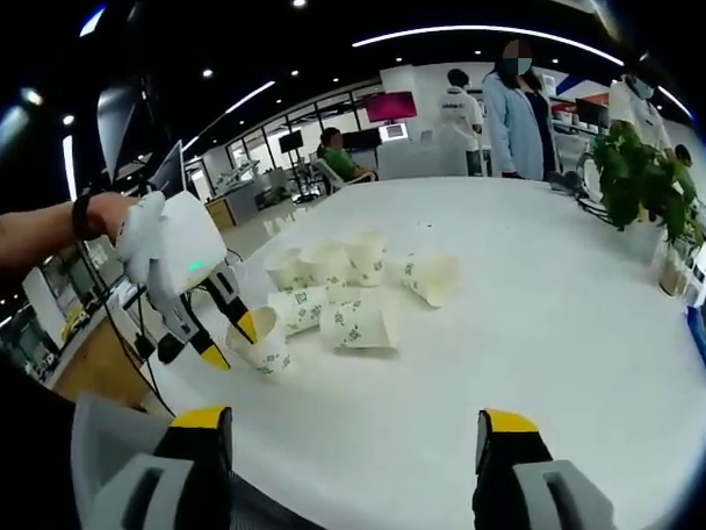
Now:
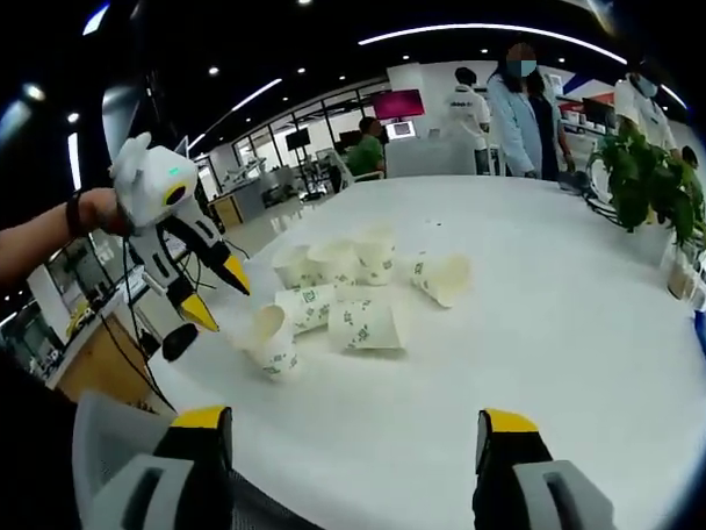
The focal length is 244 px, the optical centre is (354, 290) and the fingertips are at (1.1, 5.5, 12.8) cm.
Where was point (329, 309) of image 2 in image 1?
[320, 310]
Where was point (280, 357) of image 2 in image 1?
[273, 357]
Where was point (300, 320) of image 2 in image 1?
[292, 321]
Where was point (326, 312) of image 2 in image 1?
[318, 312]
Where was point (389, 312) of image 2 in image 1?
[379, 312]
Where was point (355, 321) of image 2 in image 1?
[346, 321]
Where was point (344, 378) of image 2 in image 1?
[336, 377]
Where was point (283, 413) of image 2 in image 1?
[277, 413]
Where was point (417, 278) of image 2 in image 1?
[407, 279]
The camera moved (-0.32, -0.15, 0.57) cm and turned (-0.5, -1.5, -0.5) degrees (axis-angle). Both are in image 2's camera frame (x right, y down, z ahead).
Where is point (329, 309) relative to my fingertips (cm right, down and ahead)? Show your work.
Match in image 1: (320, 310)
Lens distortion: small
Corrected for the turn = (320, 310) rotated by (0.5, 1.5, 0.5) degrees = (326, 308)
Parallax in x = 326 − 329 = -3 px, too small to triangulate
Depth by eye ≈ 33.2 cm
Right of the camera = (x − centre x) × depth ÷ focal length = (329 − 354) × 33.2 ÷ 244 = -3.4 cm
Down from the camera = (y − centre y) × depth ÷ focal length = (309 − 290) × 33.2 ÷ 244 = 2.6 cm
Offset = (right, down, depth) − fingertips = (-3.4, 2.6, 33.2) − (1.1, 5.5, 12.8) = (-4.5, -2.9, 20.4) cm
Between the fingers? no
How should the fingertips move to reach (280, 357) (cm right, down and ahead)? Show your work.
Match in image 1: (273, 357)
Lens distortion: small
Corrected for the turn = (273, 357) rotated by (0.5, 1.5, 0.5) degrees = (280, 353)
Parallax in y = 353 − 357 = -4 px, too small to triangulate
Depth by eye ≈ 26.0 cm
Right of the camera ≈ -8.4 cm
Down from the camera ≈ 7.5 cm
Offset = (right, down, depth) − fingertips = (-8.4, 7.5, 26.0) − (1.1, 5.5, 12.8) = (-9.5, 2.0, 13.2) cm
Between the fingers? no
